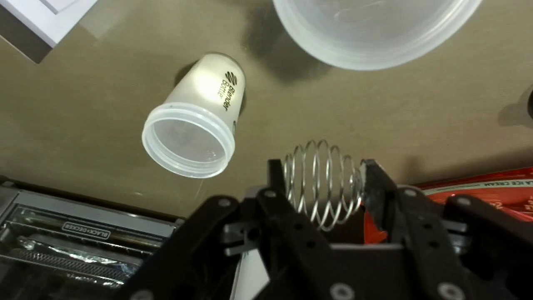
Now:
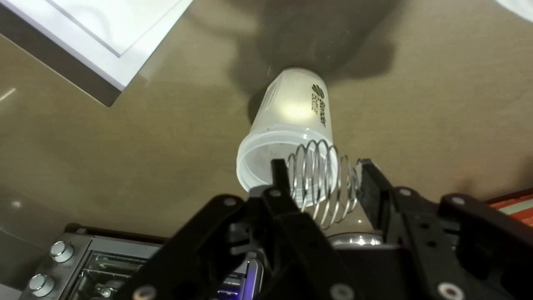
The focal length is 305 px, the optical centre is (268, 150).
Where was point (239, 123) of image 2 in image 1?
[167, 96]
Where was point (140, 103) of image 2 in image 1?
[71, 64]
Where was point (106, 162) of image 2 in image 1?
[36, 118]
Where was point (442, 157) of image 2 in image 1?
[342, 150]
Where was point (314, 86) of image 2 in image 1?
[228, 73]
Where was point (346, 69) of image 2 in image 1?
[261, 62]
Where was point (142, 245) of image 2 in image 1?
[70, 203]
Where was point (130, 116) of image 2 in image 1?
[61, 76]
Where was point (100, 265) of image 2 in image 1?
[26, 219]
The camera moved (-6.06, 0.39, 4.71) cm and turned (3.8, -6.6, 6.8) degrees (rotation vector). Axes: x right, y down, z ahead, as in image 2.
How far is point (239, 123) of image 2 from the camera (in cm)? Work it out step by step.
Match in image 1: (167, 96)
Lens distortion: small
Corrected for the turn = (167, 96) rotated by (-3.8, 6.6, -6.8) degrees = (201, 128)
Shift in x = 201 − 239 = -38 px
Pixels from centre = 201 − 268 = -67 px
Depth = (focal length × move right − pixels from centre × move ahead) ÷ shift = (305 × (-6.06) − (-67) × 4.71) ÷ (-38) = (-1848.3 − (-315.57)) ÷ (-38) = -1532.73 ÷ (-38) = 40.3 cm
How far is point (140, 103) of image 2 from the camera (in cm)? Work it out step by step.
Match in image 1: (71, 64)
Lens distortion: small
Corrected for the turn = (71, 64) rotated by (-3.8, 6.6, -6.8) degrees = (113, 110)
Shift in x = 113 − 140 = -27 px
Pixels from centre = 113 − 268 = -155 px
Depth = (focal length × move right − pixels from centre × move ahead) ÷ shift = (305 × (-6.06) − (-155) × 4.71) ÷ (-27) = (-1848.3 − (-730.05)) ÷ (-27) = -1118.25 ÷ (-27) = 41.4 cm
